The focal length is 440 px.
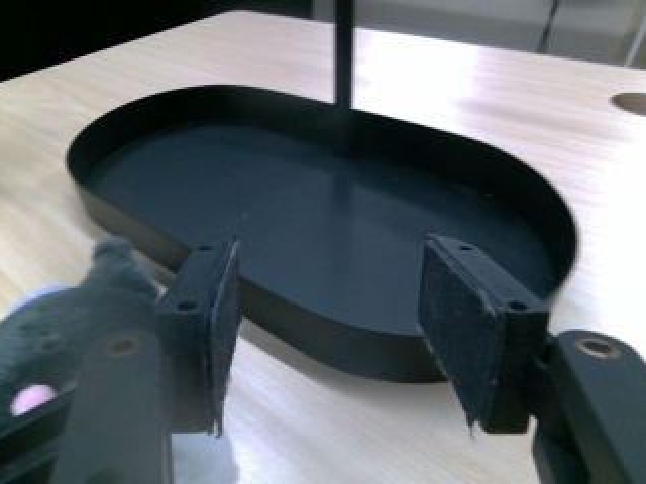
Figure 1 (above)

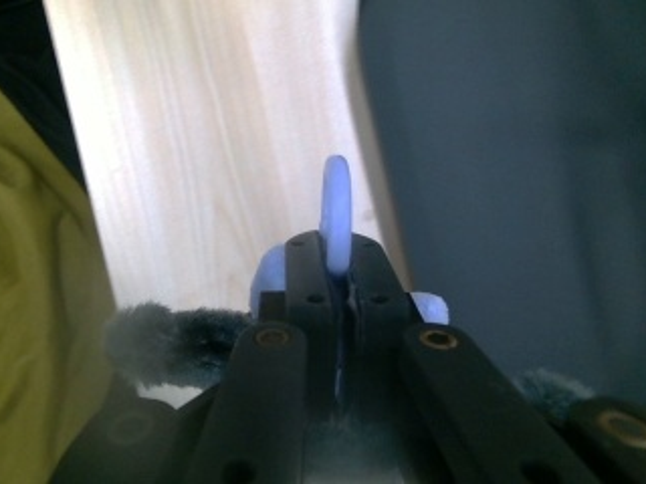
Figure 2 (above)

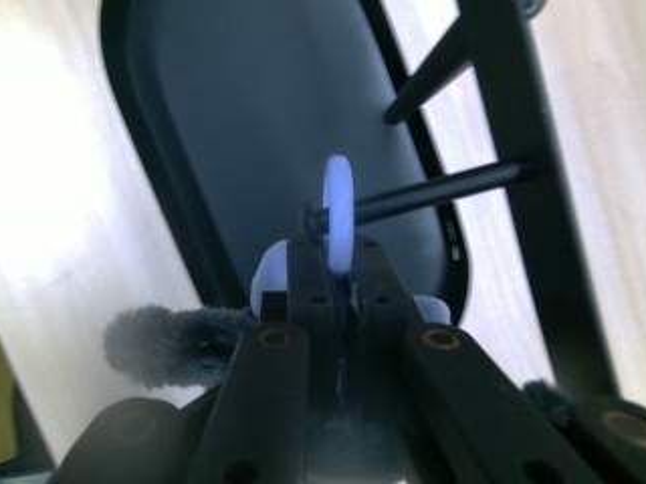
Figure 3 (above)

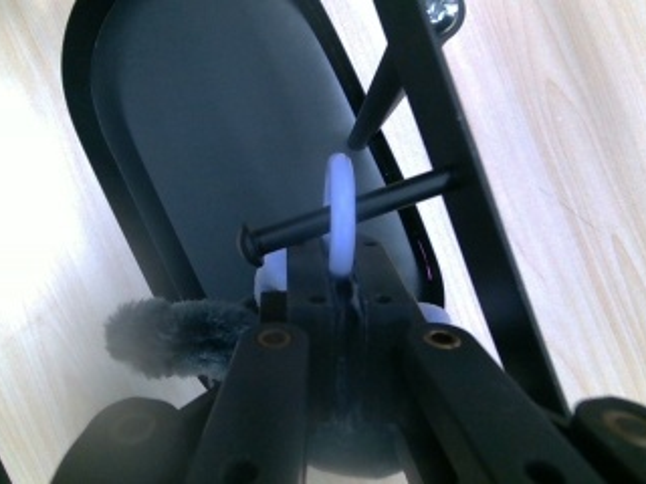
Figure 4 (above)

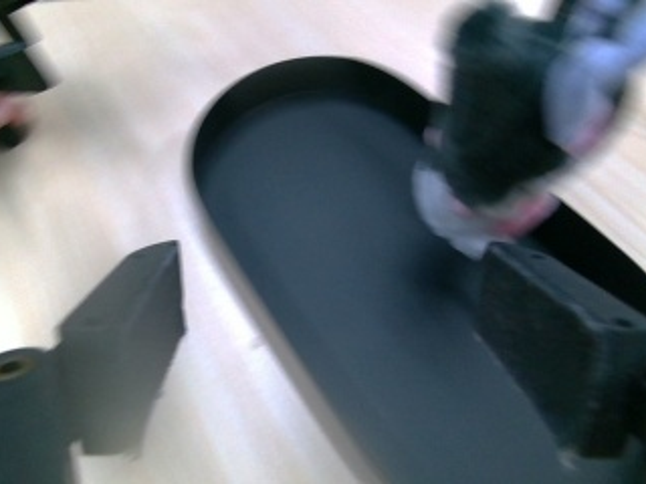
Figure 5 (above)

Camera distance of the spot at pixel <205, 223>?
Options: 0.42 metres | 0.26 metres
0.26 metres
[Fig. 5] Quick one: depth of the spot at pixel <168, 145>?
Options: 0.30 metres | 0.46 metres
0.30 metres
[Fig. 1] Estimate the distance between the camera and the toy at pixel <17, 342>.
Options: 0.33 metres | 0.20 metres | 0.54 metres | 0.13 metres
0.13 metres
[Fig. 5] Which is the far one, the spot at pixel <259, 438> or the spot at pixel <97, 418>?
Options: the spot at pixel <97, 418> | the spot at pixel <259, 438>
the spot at pixel <259, 438>
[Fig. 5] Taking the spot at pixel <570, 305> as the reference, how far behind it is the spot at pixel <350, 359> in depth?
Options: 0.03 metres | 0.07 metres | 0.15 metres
0.15 metres
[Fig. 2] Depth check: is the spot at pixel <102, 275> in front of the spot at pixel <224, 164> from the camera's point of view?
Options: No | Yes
No
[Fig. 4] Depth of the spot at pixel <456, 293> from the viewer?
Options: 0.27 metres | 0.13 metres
0.27 metres
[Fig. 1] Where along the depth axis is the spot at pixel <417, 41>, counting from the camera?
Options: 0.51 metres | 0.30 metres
0.51 metres
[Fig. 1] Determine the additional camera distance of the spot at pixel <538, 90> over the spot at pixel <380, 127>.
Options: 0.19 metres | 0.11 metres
0.11 metres
